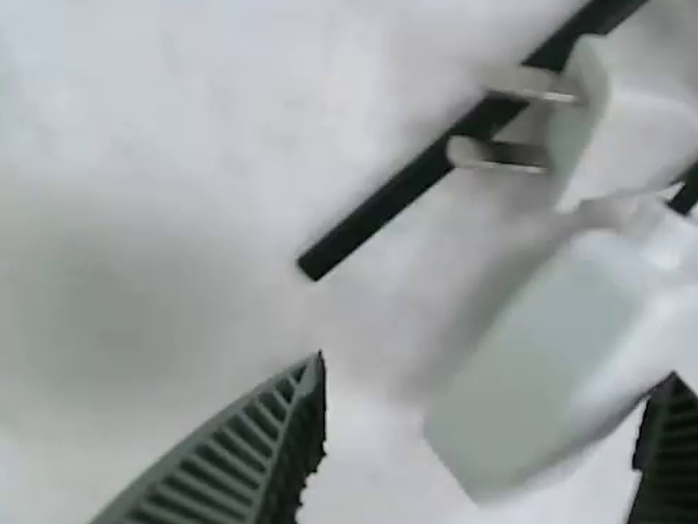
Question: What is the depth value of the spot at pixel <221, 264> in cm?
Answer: Maybe 11.0 centimetres.

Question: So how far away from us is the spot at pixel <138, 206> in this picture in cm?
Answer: 10.1 centimetres or so.

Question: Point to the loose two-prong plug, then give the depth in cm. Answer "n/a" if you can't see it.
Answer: <615, 131>, 9.6 centimetres

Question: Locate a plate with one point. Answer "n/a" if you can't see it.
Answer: n/a

